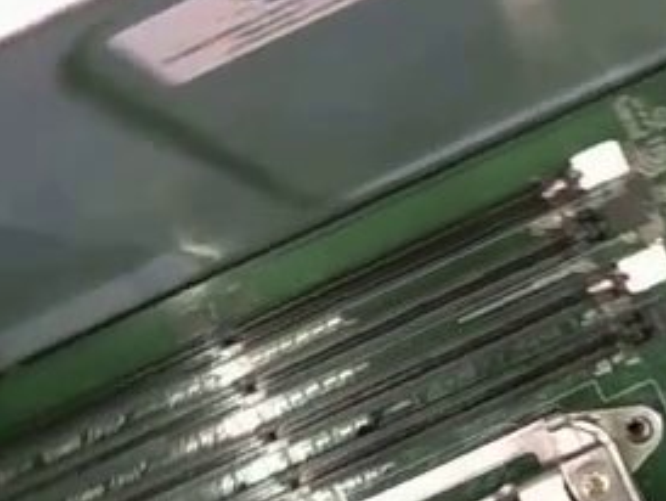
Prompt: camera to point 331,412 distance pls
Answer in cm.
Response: Maybe 19.1 cm.

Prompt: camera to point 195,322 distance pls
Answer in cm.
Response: Maybe 19.7 cm.

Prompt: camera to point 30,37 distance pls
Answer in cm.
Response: Maybe 7.5 cm.

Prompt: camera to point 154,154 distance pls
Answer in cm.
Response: Maybe 11.4 cm.

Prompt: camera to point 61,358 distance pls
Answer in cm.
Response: Maybe 20.1 cm.

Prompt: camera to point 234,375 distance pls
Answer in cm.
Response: Maybe 19.5 cm.

